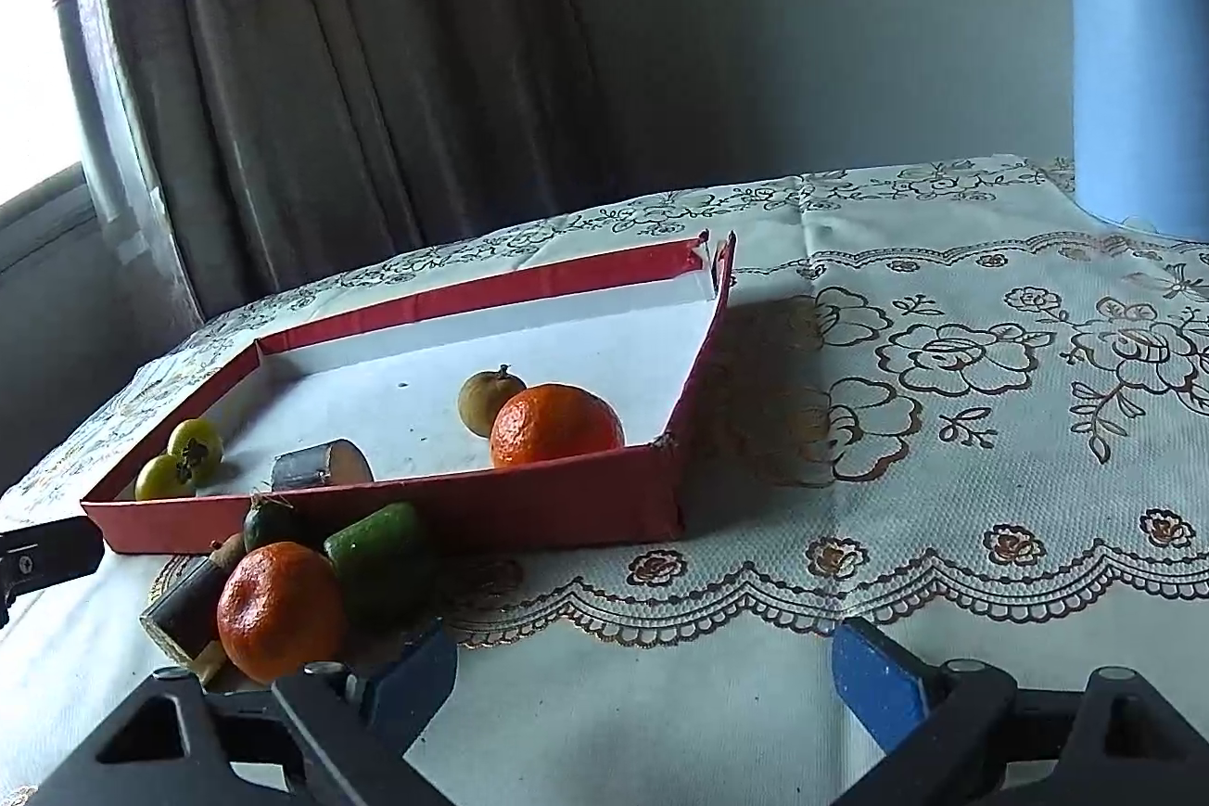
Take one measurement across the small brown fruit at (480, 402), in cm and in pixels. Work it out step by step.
True span ≈ 2.9 cm
Edges: (465, 424), (507, 368)
Apparent span = √((507 - 465)² + (424 - 368)²) = 70 px
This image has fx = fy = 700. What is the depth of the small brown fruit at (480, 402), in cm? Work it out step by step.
Depth = focal length · true span / apparent span = 700 · 2.9 / 70 = 29.0 cm
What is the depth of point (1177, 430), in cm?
19.0
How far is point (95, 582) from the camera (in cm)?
27.0
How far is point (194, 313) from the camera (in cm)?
72.4
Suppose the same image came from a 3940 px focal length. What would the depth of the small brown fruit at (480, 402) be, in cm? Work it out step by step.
Depth = focal length · true span / apparent span = 3940 · 2.9 / 70 = 163.2 cm
